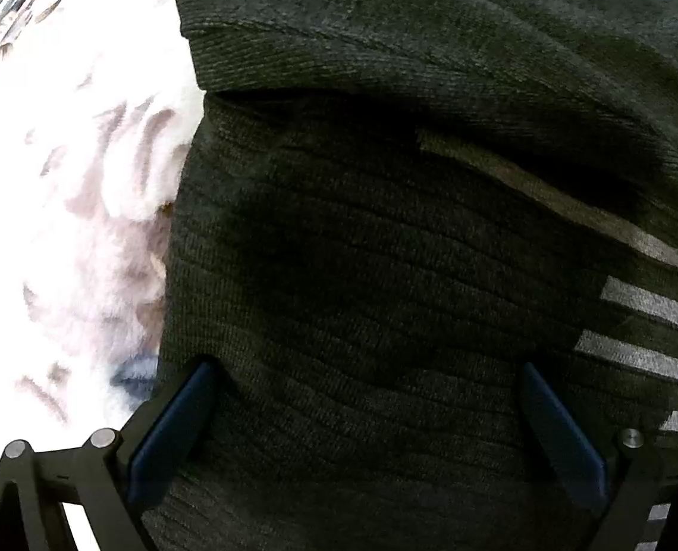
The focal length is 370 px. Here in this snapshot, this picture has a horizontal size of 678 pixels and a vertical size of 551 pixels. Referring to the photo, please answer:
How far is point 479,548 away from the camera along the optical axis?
0.093m

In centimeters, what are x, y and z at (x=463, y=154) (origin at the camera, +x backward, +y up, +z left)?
(-9.5, 3.4, -3.5)

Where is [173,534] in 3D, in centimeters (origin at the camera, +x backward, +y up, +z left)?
(-10.6, -10.3, 6.7)

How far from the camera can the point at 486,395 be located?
97mm

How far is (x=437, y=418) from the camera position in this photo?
99 millimetres

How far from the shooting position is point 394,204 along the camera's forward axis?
9.7 cm

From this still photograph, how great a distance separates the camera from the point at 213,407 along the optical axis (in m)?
0.105

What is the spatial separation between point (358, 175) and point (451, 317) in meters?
0.047

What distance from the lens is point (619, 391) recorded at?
0.295ft

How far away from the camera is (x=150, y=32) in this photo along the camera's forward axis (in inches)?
4.72

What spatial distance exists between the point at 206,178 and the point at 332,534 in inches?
4.83

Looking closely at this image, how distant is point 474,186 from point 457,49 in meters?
0.039

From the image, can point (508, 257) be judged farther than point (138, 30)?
No

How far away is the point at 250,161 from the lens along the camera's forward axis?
0.100 meters

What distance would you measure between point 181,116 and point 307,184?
61 mm

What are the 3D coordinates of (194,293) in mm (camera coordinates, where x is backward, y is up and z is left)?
(-105, -6, 45)

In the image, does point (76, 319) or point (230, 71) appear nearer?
point (230, 71)

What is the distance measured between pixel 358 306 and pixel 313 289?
0.013 m

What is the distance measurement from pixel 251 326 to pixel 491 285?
0.069 metres

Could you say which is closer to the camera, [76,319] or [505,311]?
[505,311]

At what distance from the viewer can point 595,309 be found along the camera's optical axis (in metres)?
0.092
